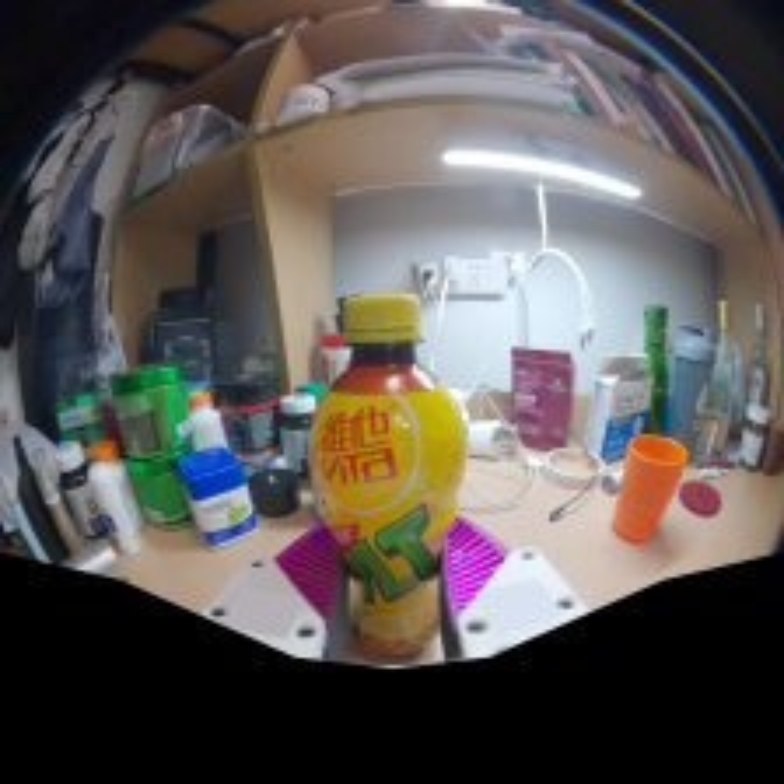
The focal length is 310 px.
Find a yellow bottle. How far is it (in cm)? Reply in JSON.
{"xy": [386, 460], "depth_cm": 8.1}
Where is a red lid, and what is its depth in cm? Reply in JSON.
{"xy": [334, 337], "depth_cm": 46.1}
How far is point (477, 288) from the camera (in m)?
0.587
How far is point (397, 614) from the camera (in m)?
0.101
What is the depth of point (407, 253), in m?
0.595
